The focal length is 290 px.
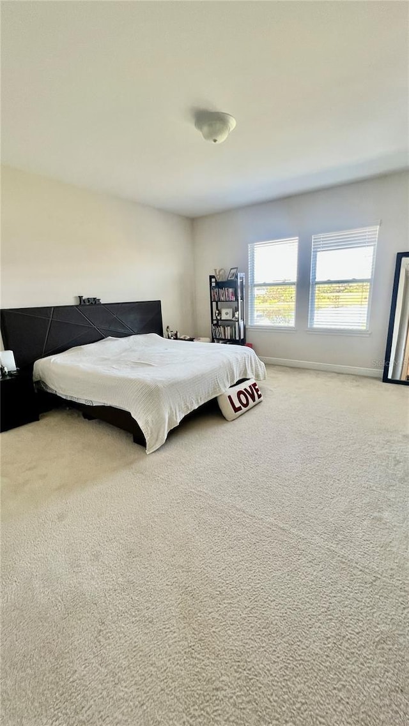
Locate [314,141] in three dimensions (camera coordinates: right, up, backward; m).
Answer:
(1.00, 2.01, -2.62)

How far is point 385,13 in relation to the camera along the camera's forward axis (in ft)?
4.69

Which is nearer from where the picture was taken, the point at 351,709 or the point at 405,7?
the point at 351,709

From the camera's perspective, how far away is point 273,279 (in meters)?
4.62

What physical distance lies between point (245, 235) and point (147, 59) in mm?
3243

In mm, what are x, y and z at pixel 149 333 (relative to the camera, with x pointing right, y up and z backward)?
(-833, 443, -4402)

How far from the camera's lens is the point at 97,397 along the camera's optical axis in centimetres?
255

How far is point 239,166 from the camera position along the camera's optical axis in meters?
3.11

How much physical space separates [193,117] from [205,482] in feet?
8.83

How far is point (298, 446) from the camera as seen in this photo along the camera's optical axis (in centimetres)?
230

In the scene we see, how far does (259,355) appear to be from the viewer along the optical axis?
500cm

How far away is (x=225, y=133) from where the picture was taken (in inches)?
88.8

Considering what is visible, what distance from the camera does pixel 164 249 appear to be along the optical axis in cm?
480

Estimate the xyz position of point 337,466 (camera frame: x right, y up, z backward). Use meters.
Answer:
(0.94, -0.73, -2.04)

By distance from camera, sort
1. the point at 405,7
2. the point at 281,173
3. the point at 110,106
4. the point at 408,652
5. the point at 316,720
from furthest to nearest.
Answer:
the point at 281,173, the point at 110,106, the point at 405,7, the point at 408,652, the point at 316,720

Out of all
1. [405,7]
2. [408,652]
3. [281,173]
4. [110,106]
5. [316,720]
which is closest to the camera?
[316,720]

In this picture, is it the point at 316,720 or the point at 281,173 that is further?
the point at 281,173

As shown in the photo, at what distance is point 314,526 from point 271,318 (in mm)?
3649

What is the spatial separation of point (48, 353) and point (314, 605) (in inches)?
133

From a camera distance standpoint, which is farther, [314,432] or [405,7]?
[314,432]

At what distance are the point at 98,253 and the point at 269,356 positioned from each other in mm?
3037

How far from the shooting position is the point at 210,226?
16.7 ft

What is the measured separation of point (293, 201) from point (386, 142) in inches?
62.6
